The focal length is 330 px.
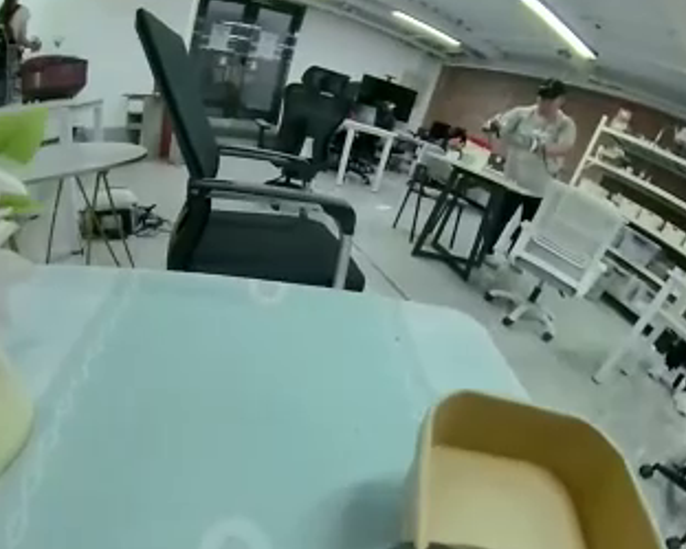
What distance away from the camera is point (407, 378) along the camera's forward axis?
25.9 cm

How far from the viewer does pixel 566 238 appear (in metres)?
1.644

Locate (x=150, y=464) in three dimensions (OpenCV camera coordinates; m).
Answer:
(-0.114, 0.097, 0.158)

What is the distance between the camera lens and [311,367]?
25.1cm

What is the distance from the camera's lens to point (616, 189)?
3.492 m

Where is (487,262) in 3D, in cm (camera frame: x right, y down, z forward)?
(127.9, -15.8, 287.2)

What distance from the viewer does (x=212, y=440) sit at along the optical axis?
0.180 meters

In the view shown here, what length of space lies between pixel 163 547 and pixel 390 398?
6.99 inches

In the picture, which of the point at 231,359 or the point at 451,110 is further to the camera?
the point at 451,110

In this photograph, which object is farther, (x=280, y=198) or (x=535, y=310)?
(x=535, y=310)

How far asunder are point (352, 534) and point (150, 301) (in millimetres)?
251

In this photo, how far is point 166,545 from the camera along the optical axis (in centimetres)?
12.0

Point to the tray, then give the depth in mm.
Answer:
[533, 508], 112 mm

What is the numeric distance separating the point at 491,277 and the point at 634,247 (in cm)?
201.7

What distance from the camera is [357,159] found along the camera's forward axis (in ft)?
15.076

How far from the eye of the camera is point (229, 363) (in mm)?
238

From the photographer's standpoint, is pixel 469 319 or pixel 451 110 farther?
pixel 451 110

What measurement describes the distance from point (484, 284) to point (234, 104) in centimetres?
555.4
